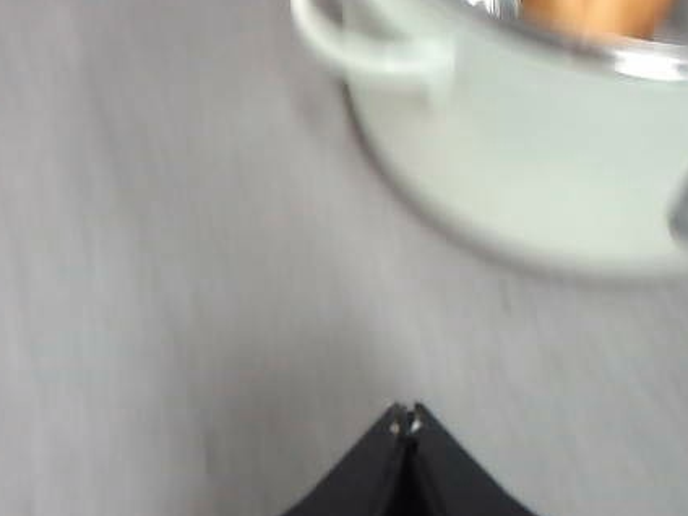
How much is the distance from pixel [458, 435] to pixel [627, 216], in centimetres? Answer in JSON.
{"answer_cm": 11.5}

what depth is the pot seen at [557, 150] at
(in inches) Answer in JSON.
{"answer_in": 10.4}

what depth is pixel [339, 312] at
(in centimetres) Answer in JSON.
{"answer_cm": 34.7}

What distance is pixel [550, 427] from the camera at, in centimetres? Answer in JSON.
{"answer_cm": 30.8}

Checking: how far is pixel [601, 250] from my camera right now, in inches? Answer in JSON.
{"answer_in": 12.0}

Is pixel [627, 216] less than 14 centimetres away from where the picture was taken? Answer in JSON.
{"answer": false}

